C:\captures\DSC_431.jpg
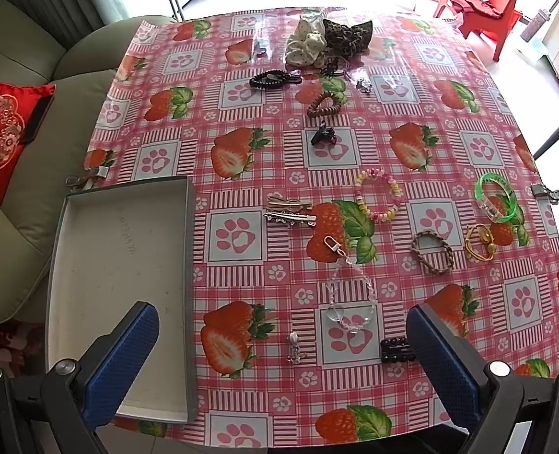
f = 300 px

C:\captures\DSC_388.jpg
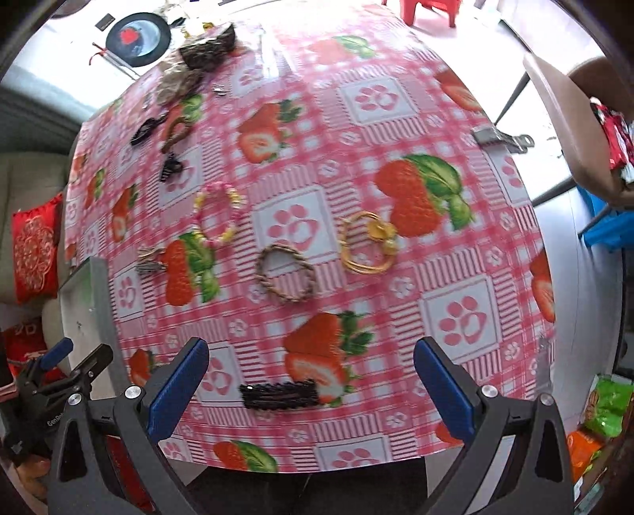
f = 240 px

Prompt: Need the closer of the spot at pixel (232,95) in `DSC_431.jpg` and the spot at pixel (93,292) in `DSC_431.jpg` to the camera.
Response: For the spot at pixel (232,95) in `DSC_431.jpg` versus the spot at pixel (93,292) in `DSC_431.jpg`, closer to the camera is the spot at pixel (93,292) in `DSC_431.jpg`.

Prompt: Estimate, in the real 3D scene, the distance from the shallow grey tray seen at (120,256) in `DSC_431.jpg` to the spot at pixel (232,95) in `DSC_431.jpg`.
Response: The shallow grey tray seen at (120,256) in `DSC_431.jpg` and the spot at pixel (232,95) in `DSC_431.jpg` are 11.9 inches apart.

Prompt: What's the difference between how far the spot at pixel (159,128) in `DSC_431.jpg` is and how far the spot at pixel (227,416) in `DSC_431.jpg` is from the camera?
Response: The depth of the spot at pixel (159,128) in `DSC_431.jpg` exceeds that of the spot at pixel (227,416) in `DSC_431.jpg` by 6.0 inches.

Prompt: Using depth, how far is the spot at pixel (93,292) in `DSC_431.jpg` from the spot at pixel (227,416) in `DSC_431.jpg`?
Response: From the spot at pixel (93,292) in `DSC_431.jpg` to the spot at pixel (227,416) in `DSC_431.jpg` it is 9.1 inches.

